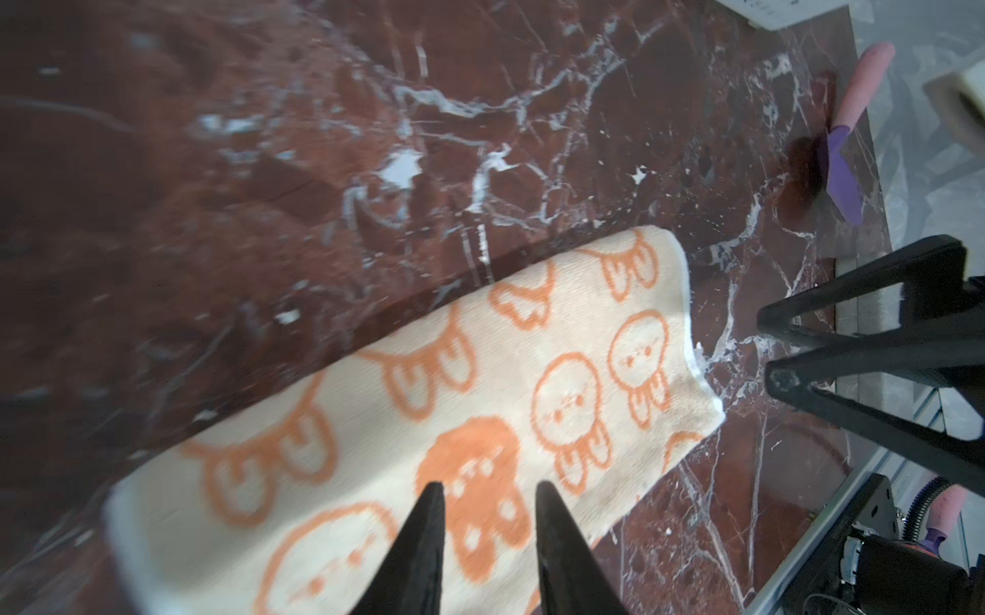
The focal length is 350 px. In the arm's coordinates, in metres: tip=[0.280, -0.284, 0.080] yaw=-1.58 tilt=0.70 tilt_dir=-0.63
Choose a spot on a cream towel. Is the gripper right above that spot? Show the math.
Cream towel: at (545, 381)
Spot straight below the gripper: (431, 452)
Gap right in the image ≈ 0.056 m
Gap up in the image ≈ 0.024 m
Image right, in the arm's axes = (cos(yaw), sin(yaw)) = (cos(-1.58), sin(-1.58)) = (-0.009, -1.000)
Image up, in the arm's axes = (-sin(yaw), cos(yaw)) = (1.000, -0.009)
Move = gap right · image right + gap up · image up = 0.056 · (-0.009, -1.000) + 0.024 · (1.000, -0.009) = (0.023, -0.056) m
New position = tip + move = (0.280, -0.284) + (0.023, -0.056) = (0.303, -0.340) m
Distance to move = √(0.023² + (-0.056)²) = 0.061 m
Lined up (within 0.02 m)? 0.061 ≥ 0.02, so no
